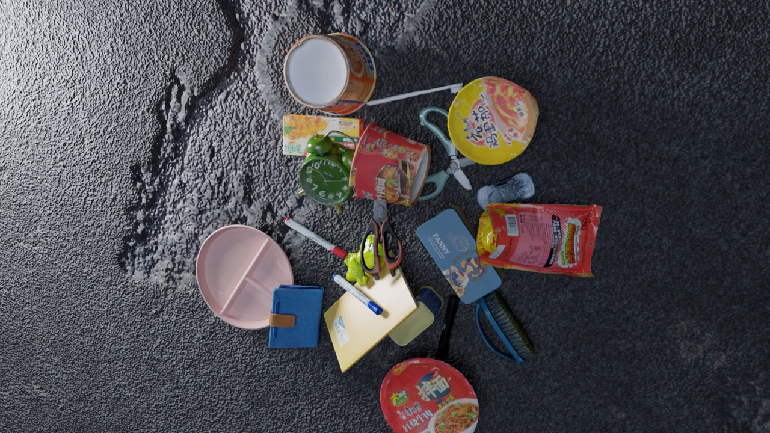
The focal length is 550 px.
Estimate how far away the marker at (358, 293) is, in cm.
106.4
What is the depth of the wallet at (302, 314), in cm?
112.3
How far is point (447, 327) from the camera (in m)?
1.054
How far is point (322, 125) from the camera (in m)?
1.037
